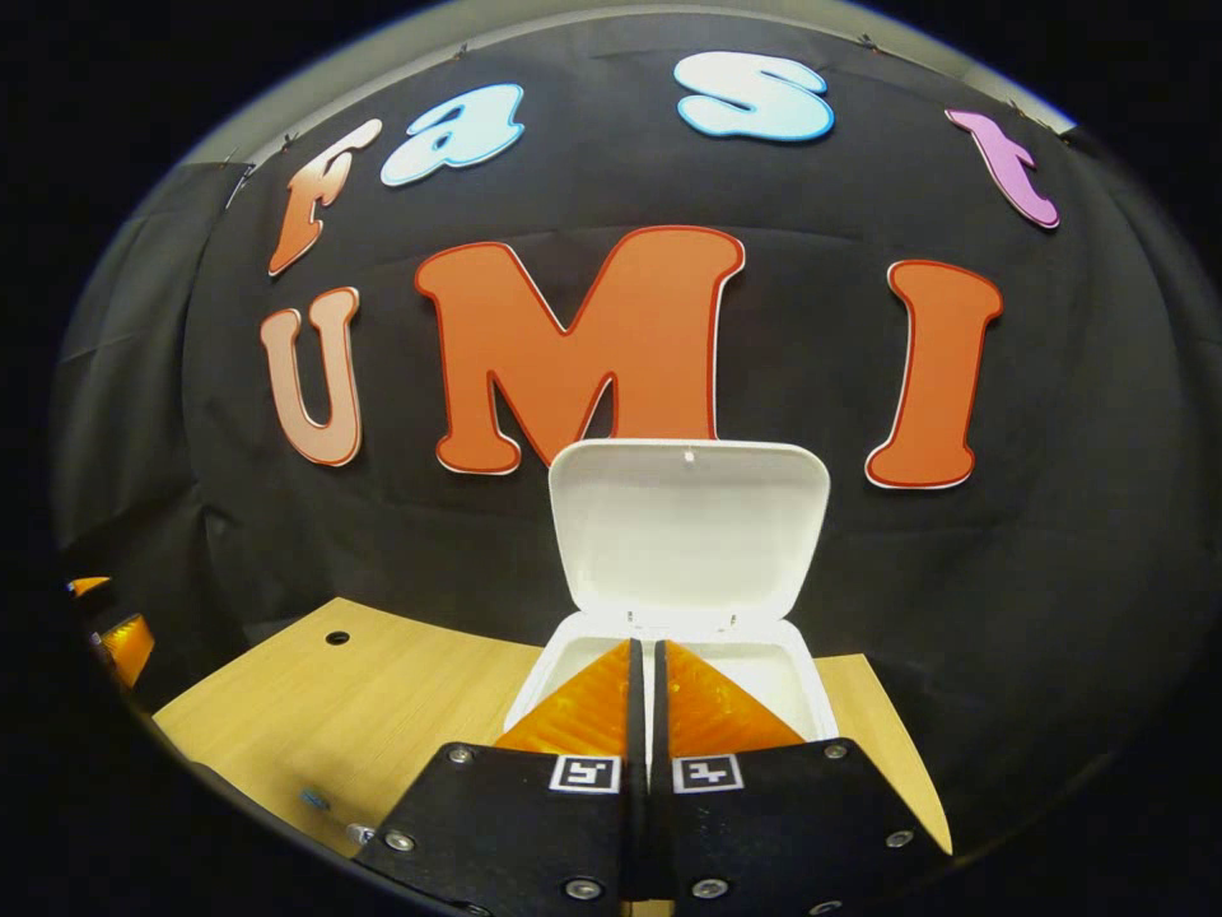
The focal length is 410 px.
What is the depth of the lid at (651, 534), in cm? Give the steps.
Real size ≈ 19.4 cm
Opposite edges: (556, 534), (817, 534)
Apparent size = 817 − 556 = 261 px
Depth = focal length × real size ÷ apparent size = 410 × 19.4 ÷ 261 = 30.5 cm
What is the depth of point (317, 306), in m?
0.391
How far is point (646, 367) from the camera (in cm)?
37.9
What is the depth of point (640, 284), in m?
0.348
